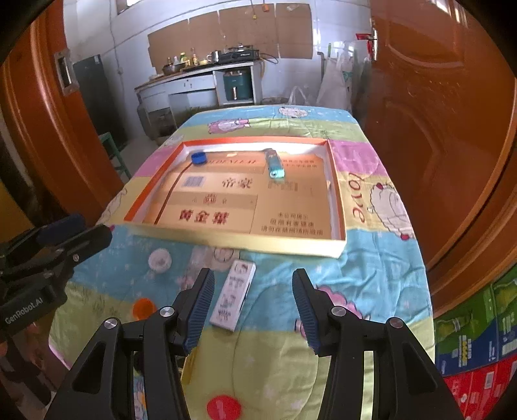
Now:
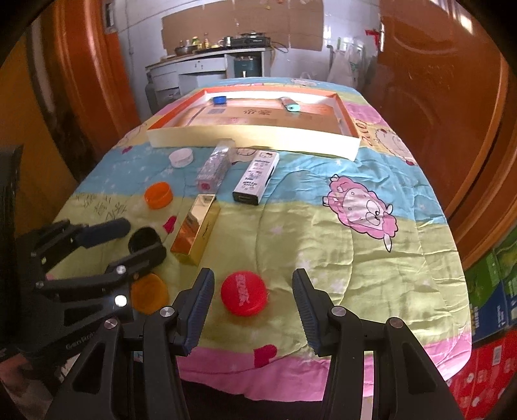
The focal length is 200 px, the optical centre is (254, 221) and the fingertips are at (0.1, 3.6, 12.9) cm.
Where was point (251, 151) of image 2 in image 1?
[228, 255]
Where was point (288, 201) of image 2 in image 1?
[261, 329]
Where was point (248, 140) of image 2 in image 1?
[224, 242]
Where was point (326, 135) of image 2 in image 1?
[307, 242]
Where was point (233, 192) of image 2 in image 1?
[209, 322]
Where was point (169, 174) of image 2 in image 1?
[151, 279]
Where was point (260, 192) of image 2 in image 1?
[235, 321]
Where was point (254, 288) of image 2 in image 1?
[230, 410]
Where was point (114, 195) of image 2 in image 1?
[107, 296]
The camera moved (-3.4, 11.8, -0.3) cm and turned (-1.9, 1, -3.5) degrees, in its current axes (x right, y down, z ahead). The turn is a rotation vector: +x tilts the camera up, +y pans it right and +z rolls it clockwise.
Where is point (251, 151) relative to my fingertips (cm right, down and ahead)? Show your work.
Match in image 1: (228, 255)
Lens distortion: small
Without the rotation = (228, 255) rotated by (1.9, -1, 3.5) degrees = (223, 247)
Shift in y = 247 − 151 = 96 px
Pixels from centre = 247 − 221 = 26 px
Depth = (focal length × move down − pixels from centre × move ahead) / shift = (200 × 11.8 − 26 × (-0.3)) / 96 = (2360 − (-7.8)) / 96 = 2367.8 / 96 = 24.7 cm
Right of the camera ≈ -0.4 cm
Down from the camera ≈ -9.0 cm
Offset = (right, down, depth) − fingertips = (-0.4, -9.0, 24.7) − (0.1, 3.6, 12.9) = (-0.5, -12.6, 11.8) cm
Between the fingers? no
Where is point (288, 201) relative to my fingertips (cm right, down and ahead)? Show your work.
Match in image 1: (261, 329)
Lens distortion: too large to triangulate
Depth ≈ 18.3 cm
Right of the camera = (x − centre x) × depth / focal length = (288 − 254) × 18.3 / 200 = 3.1 cm
Down from the camera = (y − centre y) × depth / focal length = (201 − 221) × 18.3 / 200 = -1.8 cm
Offset = (right, down, depth) − fingertips = (3.1, -1.8, 18.3) − (0.1, 3.6, 12.9) = (3.0, -5.4, 5.4) cm
Between the fingers? no
